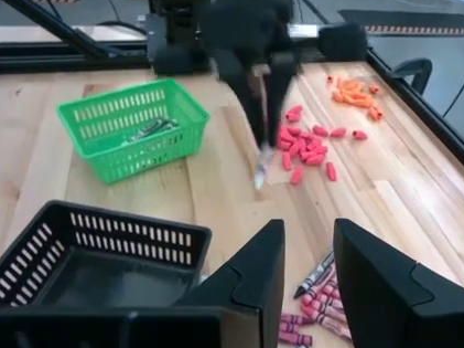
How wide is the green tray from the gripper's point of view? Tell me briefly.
Just about 16.3 centimetres.

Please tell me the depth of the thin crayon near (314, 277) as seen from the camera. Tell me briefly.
Approximately 35.4 centimetres.

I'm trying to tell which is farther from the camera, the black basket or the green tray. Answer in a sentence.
The green tray is more distant.

